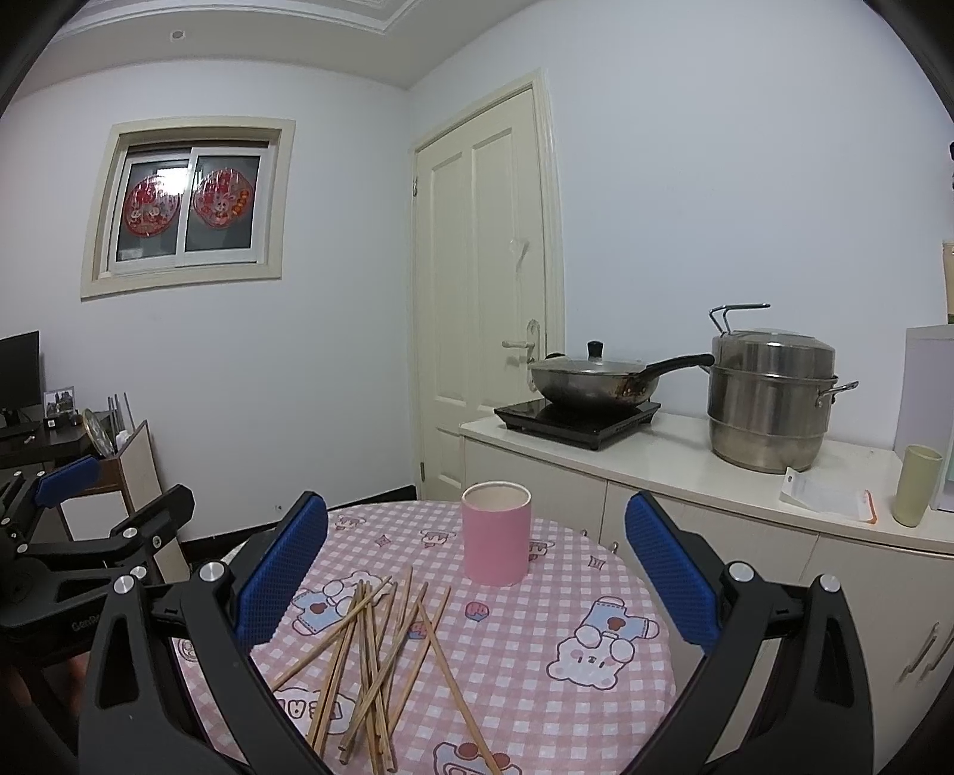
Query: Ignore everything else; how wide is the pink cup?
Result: 0.078 m
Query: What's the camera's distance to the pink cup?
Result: 0.378 m
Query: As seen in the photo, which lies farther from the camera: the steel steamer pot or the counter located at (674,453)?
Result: The counter
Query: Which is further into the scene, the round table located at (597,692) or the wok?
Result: The wok
